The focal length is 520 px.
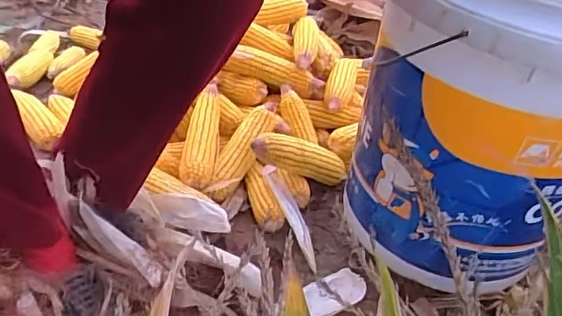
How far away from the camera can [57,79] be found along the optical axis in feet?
3.617

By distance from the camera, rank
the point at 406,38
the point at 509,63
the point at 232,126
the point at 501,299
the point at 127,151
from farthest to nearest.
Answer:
the point at 232,126 > the point at 501,299 > the point at 127,151 > the point at 406,38 > the point at 509,63

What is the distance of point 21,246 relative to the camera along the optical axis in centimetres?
48.4

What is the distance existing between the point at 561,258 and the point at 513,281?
22.8 cm

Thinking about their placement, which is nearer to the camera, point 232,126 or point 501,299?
point 501,299

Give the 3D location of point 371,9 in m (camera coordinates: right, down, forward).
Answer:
(0.267, -0.438, 1.524)

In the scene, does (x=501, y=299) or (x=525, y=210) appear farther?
(x=501, y=299)

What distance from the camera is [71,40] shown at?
1469mm

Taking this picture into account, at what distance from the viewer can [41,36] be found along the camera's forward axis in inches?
54.76

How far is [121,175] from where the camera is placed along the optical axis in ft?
1.931

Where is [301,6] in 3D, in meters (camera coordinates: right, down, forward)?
(0.044, -0.330, 1.130)

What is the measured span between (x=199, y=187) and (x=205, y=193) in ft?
0.048

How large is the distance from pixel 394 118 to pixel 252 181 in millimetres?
355

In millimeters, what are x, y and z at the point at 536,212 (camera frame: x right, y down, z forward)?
(273, 58, 555)

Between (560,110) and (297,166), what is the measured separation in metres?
0.462

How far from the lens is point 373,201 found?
0.634 meters

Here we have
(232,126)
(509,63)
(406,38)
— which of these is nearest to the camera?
(509,63)

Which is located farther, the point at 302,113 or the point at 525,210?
the point at 302,113

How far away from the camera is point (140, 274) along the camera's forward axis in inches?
21.13

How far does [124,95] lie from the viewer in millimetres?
555

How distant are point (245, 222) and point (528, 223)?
40.9 centimetres

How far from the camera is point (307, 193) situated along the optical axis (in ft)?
2.818

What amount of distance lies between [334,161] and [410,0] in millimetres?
432
